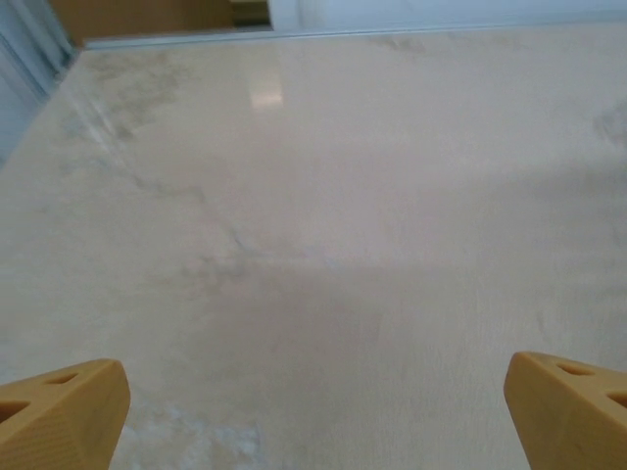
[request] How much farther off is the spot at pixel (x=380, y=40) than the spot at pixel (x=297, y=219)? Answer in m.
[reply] 0.117 meters.
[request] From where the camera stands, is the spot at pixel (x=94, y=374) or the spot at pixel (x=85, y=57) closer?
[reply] The spot at pixel (x=94, y=374).
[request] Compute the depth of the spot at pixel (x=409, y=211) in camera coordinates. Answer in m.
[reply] 0.241 meters.
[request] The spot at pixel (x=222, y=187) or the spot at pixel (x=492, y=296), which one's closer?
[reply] The spot at pixel (x=492, y=296).
